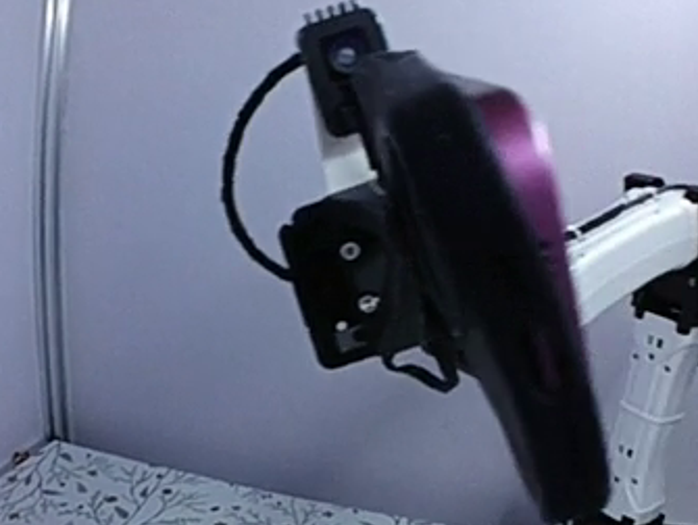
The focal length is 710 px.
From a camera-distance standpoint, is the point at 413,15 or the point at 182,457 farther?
the point at 182,457

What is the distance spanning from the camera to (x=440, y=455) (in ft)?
2.873

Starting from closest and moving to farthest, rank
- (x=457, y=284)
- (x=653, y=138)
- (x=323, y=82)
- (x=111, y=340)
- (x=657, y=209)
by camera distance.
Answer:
(x=457, y=284)
(x=323, y=82)
(x=657, y=209)
(x=653, y=138)
(x=111, y=340)

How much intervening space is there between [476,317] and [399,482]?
2.788 ft

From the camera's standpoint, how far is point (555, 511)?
104 millimetres

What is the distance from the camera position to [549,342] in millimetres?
93

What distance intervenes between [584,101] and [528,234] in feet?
2.437

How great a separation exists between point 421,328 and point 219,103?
673mm

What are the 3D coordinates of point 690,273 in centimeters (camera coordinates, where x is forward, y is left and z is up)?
(52.3, -27.3, -0.7)

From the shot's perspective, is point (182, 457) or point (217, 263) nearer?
point (217, 263)

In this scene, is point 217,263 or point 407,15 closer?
point 407,15

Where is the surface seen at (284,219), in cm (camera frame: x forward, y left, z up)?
(87.4, 8.0, 5.3)

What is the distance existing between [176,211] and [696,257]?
25.12 inches

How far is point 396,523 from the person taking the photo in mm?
833

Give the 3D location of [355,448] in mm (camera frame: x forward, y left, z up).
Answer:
(903, -8, -242)

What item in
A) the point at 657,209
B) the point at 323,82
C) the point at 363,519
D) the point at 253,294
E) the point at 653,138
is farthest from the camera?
the point at 253,294

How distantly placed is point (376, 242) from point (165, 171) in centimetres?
69.8

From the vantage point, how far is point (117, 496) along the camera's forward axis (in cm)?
82.9

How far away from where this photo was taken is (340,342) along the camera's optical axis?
0.955ft

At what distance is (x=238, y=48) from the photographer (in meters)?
0.850

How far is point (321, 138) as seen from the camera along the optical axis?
30.1 centimetres

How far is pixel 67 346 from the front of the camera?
0.989 m

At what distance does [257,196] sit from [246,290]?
121mm
